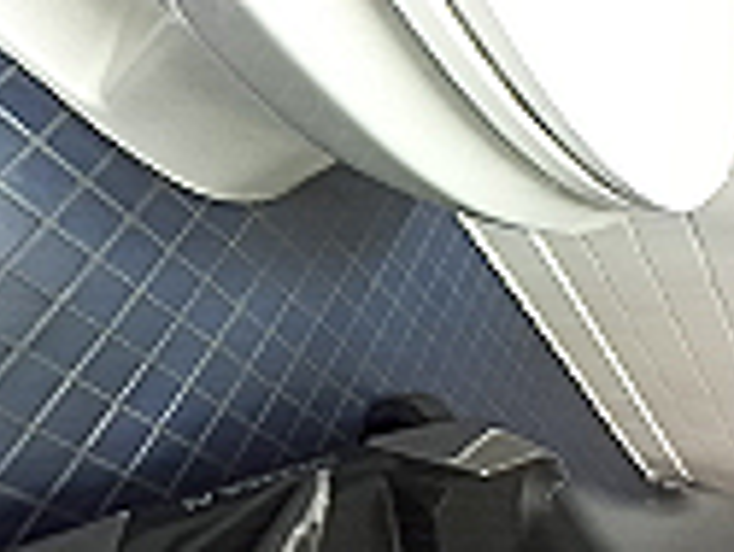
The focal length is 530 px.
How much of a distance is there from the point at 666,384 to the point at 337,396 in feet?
2.450

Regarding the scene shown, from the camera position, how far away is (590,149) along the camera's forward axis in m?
0.238

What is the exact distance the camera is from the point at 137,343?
0.553 m

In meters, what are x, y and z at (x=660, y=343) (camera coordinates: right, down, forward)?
(0.550, 0.126, 0.959)

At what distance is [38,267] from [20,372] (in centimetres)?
9.7

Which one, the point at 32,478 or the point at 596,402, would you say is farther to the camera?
the point at 596,402

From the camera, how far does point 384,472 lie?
47.8 centimetres

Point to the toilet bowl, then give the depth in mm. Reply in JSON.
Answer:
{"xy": [384, 96], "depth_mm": 238}

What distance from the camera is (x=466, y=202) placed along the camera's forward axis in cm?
29.8

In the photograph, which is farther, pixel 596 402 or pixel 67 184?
pixel 596 402

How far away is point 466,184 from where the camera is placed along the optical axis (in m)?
0.284

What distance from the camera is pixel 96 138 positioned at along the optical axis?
53.9 cm

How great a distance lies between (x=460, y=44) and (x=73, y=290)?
0.461 metres

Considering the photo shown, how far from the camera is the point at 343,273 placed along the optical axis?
0.744 metres

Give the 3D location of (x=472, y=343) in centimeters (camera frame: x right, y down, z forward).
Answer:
(19.1, 12.1, 93.6)

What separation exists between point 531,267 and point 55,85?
2.518 ft

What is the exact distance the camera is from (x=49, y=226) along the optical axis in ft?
1.662

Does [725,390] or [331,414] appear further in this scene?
[725,390]
